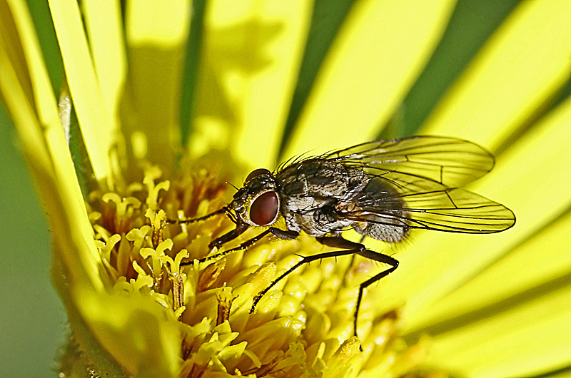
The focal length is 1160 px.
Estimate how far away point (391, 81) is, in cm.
4.4
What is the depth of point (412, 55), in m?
0.044
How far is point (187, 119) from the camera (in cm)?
4.2
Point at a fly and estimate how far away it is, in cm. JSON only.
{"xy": [366, 199], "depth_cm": 3.8}
